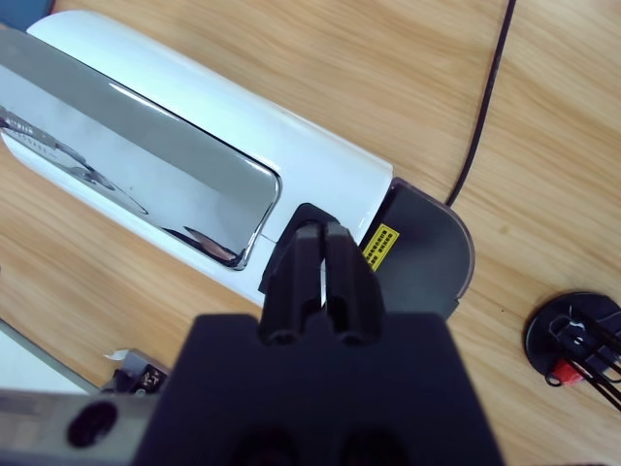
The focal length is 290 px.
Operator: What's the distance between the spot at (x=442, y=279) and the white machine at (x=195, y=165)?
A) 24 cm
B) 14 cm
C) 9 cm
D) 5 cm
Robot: B
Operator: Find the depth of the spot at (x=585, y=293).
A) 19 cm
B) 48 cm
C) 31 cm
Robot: C
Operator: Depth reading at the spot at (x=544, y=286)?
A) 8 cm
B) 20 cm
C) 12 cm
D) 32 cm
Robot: D
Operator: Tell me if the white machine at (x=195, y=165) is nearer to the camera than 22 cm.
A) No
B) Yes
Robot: B
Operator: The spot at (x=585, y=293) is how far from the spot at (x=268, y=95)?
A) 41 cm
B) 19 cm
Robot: A
